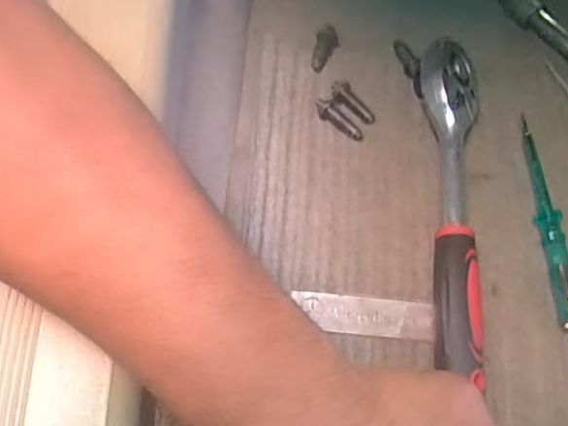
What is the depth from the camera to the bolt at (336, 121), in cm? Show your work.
Opposite edges: (316, 104), (363, 136)
Actual size across the line of sight ≈ 3.9 cm
Size in pixels = sqrt((363 - 316)^2 + (136 - 104)^2) = 57 px
Focal length ≈ 600 px
Distance = focal length * actual size / size in pixels = 600 * 3.9 / 57 = 41.1 cm
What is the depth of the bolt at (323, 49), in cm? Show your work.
Opposite edges: (332, 25), (317, 74)
Actual size across the line of sight ≈ 3.9 cm
Size in pixels = sqrt((332 - 317)^2 + (74 - 25)^2) = 51 px
Distance = focal length * actual size / size in pixels = 600 * 3.9 / 51 = 45.9 cm
